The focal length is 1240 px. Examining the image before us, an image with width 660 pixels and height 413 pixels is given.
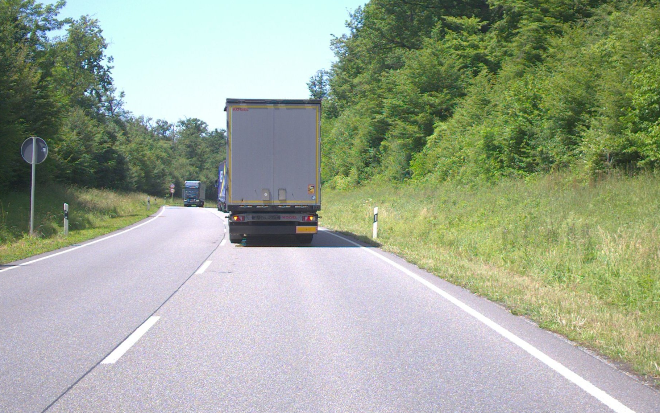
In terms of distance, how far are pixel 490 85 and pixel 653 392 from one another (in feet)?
192

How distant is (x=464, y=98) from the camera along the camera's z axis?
7810cm

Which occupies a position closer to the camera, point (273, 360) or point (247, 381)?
point (247, 381)

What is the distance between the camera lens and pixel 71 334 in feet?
43.0

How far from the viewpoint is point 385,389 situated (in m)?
9.57

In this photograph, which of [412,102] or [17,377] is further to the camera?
[412,102]

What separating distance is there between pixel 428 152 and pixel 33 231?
4056 centimetres

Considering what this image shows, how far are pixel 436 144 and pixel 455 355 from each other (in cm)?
6260

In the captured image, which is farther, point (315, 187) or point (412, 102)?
point (412, 102)

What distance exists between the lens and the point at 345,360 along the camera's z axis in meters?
11.1

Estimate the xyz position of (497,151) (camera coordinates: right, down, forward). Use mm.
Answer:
(7301, -2368, 54098)

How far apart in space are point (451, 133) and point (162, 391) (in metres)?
64.5

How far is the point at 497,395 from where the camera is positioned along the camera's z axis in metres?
9.31

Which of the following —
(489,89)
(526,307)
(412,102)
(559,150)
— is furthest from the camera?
(412,102)

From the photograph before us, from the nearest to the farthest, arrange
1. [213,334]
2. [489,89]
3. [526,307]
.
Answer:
[213,334], [526,307], [489,89]

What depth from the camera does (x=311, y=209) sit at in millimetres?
32740

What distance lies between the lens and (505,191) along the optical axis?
49.4 meters

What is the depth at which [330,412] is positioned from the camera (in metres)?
8.52

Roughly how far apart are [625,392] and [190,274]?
13.7 metres

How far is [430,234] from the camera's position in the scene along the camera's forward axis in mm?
39433

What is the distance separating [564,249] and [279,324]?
34.5ft

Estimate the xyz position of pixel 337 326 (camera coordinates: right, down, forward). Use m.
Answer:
(0.08, 1.33, 13.87)

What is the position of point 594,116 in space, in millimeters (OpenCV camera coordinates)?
(8056, -2707, 37776)
